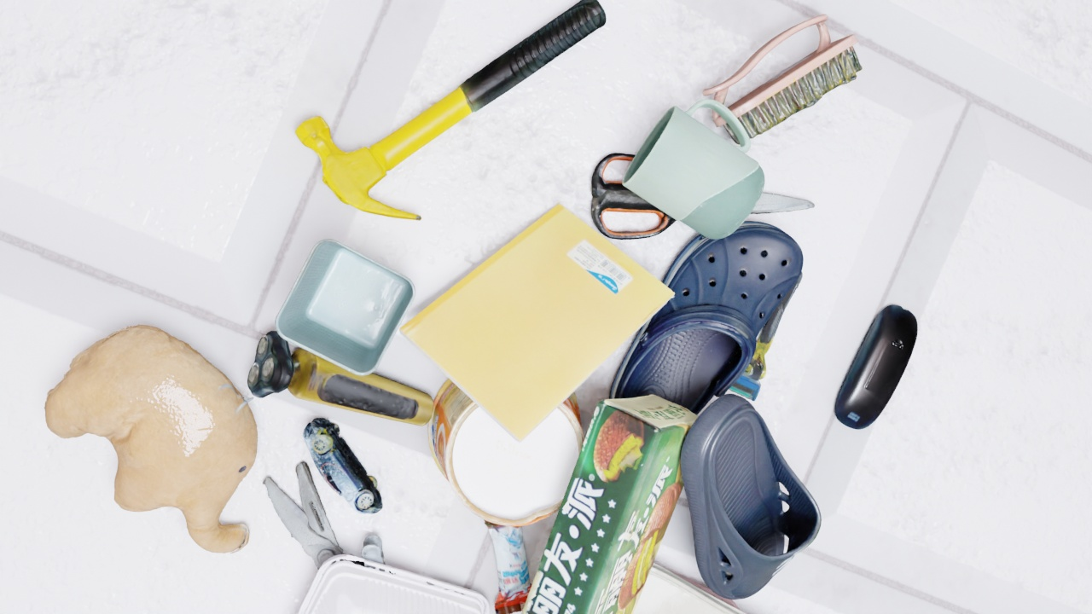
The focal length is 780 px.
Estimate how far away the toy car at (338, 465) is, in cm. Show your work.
Opposite edges: (311, 421), (374, 513)
Physical size ≈ 10.3 cm
Size in the image = √((374 − 311)² + (513 − 421)²) = 112 px
Depth = focal length × physical size / size in the image = 780 × 10.3 / 112 = 71.7 cm
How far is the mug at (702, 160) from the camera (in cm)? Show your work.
Opposite edges: (649, 134), (756, 205)
Physical size ≈ 11.7 cm
Size in the image = √((756 − 649)² + (205 − 134)²) = 128 px
Depth = focal length × physical size / size in the image = 780 × 11.7 / 128 = 71.3 cm
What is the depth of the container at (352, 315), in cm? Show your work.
Opposite edges: (295, 282), (394, 334)
Physical size ≈ 9.7 cm
Size in the image = √((394 − 295)² + (334 − 282)²) = 112 px
Depth = focal length × physical size / size in the image = 780 × 9.7 / 112 = 67.6 cm
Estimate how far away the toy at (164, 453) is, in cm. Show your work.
Opposite edges: (76, 355), (246, 544)
Physical size ≈ 22.5 cm
Size in the image = √((246 − 76)² + (544 − 355)²) = 254 px
Depth = focal length × physical size / size in the image = 780 × 22.5 / 254 = 69.1 cm
